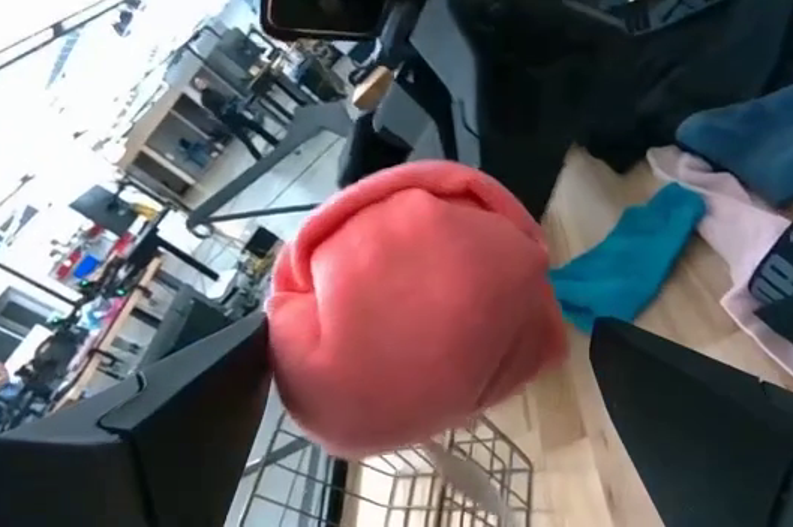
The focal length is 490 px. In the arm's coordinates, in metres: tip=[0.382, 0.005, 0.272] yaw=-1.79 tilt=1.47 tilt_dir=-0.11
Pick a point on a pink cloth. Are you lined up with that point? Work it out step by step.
Pink cloth: at (417, 294)
Where the gripper would land, going straight down: (442, 346)
Error right in the picture ≈ 0.009 m (measured in the arm's xy plane; from this camera angle, the point appears left of the landing spot)
Error up in the picture ≈ -0.008 m (measured in the arm's xy plane; from this camera angle, the point appears above the landing spot)
Picture right, in the arm's axes = (cos(yaw), sin(yaw)) = (cos(-1.79), sin(-1.79)) = (-0.217, -0.976)
Picture up, in the arm's axes = (-sin(yaw), cos(yaw)) = (0.976, -0.217)
Move = error right × picture right + error up × picture up = 0.009 × (-0.217, -0.976) + (-0.008) × (0.976, -0.217) = (-0.010, -0.007) m
New position = tip + move = (0.382, 0.005) + (-0.010, -0.007) = (0.372, -0.002) m
Distance to move = √((-0.010)² + (-0.007)²) = 0.012 m
Lined up (within 0.02 m)? 0.012 < 0.02, so yes
